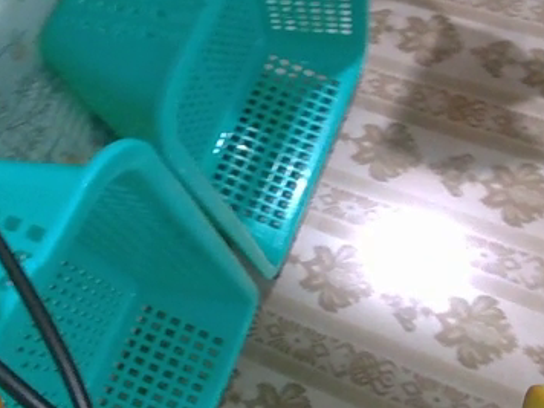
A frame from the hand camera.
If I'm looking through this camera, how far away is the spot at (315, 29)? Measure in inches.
I'd estimate 22.9 inches.

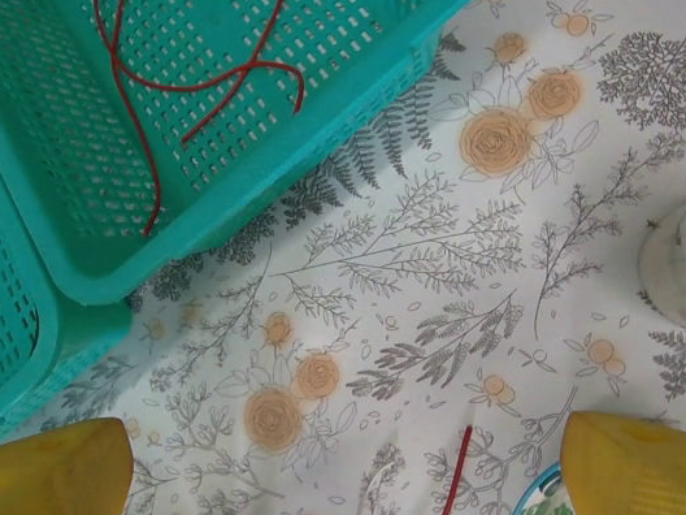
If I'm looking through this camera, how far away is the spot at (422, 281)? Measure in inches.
I'd estimate 11.8 inches.

